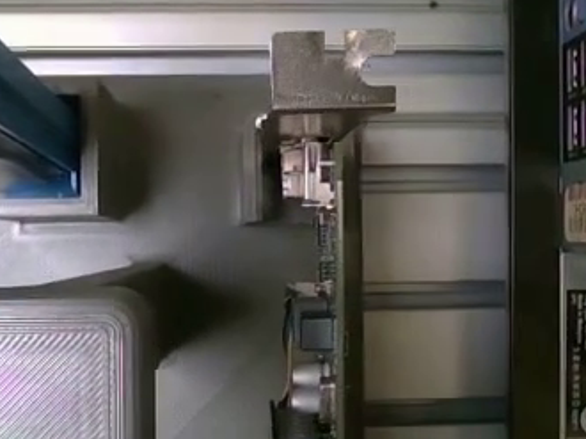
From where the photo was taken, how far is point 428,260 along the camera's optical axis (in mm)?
235

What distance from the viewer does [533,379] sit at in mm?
220

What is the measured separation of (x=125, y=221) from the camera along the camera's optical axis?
22.1 cm

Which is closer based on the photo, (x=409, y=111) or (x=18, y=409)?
(x=18, y=409)

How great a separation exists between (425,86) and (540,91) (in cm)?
3.6

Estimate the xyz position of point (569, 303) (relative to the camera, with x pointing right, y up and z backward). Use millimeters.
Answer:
(85, -26, -220)

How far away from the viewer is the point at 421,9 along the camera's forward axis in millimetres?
239

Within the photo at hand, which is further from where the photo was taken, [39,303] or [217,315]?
[217,315]

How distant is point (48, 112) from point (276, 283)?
94 mm

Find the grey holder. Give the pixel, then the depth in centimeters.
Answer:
(182,185), 22.3 centimeters

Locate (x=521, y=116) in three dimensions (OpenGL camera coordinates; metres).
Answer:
(0.071, 0.032, -0.223)

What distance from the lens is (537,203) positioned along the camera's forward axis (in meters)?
0.22

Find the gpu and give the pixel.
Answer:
(336, 279)

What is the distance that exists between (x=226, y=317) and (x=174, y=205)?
3.9 cm

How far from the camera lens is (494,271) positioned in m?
0.24

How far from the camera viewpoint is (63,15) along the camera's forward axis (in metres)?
0.23

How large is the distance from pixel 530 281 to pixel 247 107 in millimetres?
105

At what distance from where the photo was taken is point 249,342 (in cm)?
22.2

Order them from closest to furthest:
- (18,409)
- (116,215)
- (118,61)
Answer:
1. (18,409)
2. (116,215)
3. (118,61)
